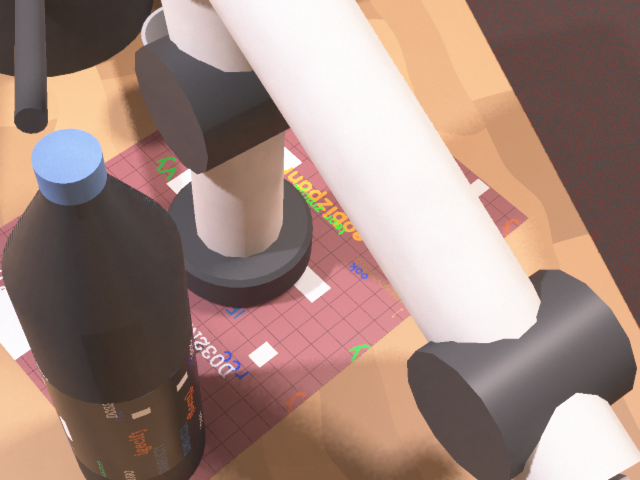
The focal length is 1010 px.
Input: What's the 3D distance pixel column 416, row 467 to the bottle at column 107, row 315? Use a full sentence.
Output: The segment joining pixel column 416, row 467 and the bottle at column 107, row 315 has a length of 29.9 centimetres.
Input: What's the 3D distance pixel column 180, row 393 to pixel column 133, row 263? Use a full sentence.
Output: The segment joining pixel column 180, row 393 and pixel column 133, row 263 has a length of 13.1 centimetres.
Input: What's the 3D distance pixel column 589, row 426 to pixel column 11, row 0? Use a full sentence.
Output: The segment joining pixel column 589, row 426 and pixel column 11, row 0 has a length of 55.1 centimetres.
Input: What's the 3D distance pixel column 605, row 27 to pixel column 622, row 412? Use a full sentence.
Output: The segment joining pixel column 605, row 27 and pixel column 622, row 412 has a length of 149.4 centimetres.
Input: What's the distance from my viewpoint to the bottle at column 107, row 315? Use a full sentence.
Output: Looking through the camera, the bottle at column 107, row 315 is about 47.1 centimetres away.
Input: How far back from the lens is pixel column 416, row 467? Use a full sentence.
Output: In camera coordinates, pixel column 416, row 467 has a depth of 68.9 centimetres.
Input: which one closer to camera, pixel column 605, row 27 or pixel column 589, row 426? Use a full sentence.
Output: Of pixel column 589, row 426 and pixel column 605, row 27, the one nearer the lens is pixel column 589, row 426.
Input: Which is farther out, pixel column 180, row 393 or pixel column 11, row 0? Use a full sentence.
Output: For pixel column 180, row 393 versus pixel column 11, row 0, the deeper object is pixel column 11, row 0.
